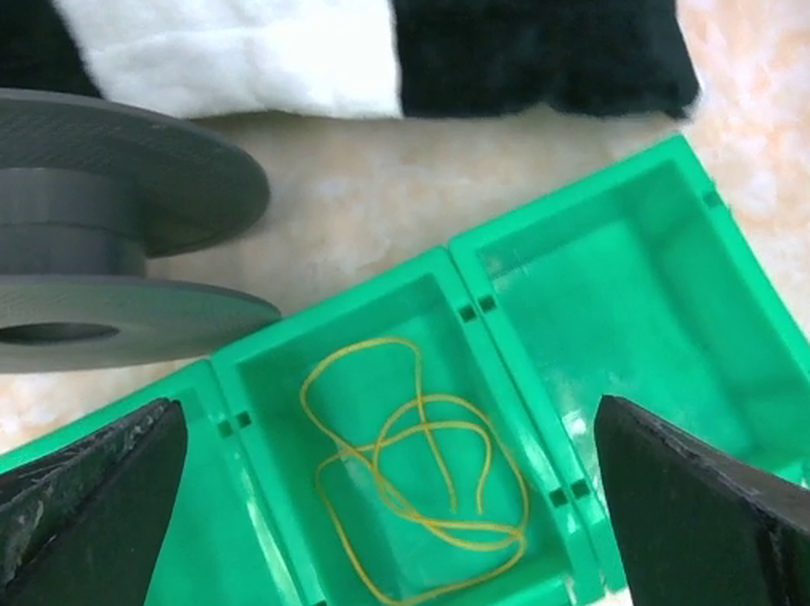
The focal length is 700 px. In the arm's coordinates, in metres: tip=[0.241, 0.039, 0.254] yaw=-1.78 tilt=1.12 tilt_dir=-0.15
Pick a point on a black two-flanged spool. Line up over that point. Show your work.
Black two-flanged spool: at (55, 187)
Going straight down, the gripper lands at: (449, 456)
Gap right in the image ≈ -0.153 m
Gap up in the image ≈ 0.103 m
Image right, in the arm's axes = (cos(yaw), sin(yaw)) = (cos(-1.78), sin(-1.78)) = (-0.208, -0.978)
Image up, in the arm's axes = (-sin(yaw), cos(yaw)) = (0.978, -0.208)
Move = gap right · image right + gap up · image up = -0.153 · (-0.208, -0.978) + 0.103 · (0.978, -0.208) = (0.133, 0.128) m
Target = tip + move = (0.241, 0.039) + (0.133, 0.128) = (0.374, 0.167) m
Length of the move = √(0.133² + 0.128²) = 0.185 m
Lined up to begin with (within 0.02 m)? 0.185 ≥ 0.02, so no
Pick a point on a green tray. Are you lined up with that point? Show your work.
Green tray: at (597, 296)
Going straight down, the gripper lands at: (449, 456)
Gap right in the image ≈ 0.084 m
Gap up in the image ≈ 0.087 m
Image right, in the arm's axes = (cos(yaw), sin(yaw)) = (cos(-1.78), sin(-1.78)) = (-0.208, -0.978)
Image up, in the arm's axes = (-sin(yaw), cos(yaw)) = (0.978, -0.208)
Move = gap right · image right + gap up · image up = 0.084 · (-0.208, -0.978) + 0.087 · (0.978, -0.208) = (0.068, -0.100) m
Target = tip + move = (0.241, 0.039) + (0.068, -0.100) = (0.309, -0.061) m
Length of the move = √(0.068² + (-0.100)²) = 0.121 m
Lined up (within 0.02 m)? 0.121 ≥ 0.02, so no
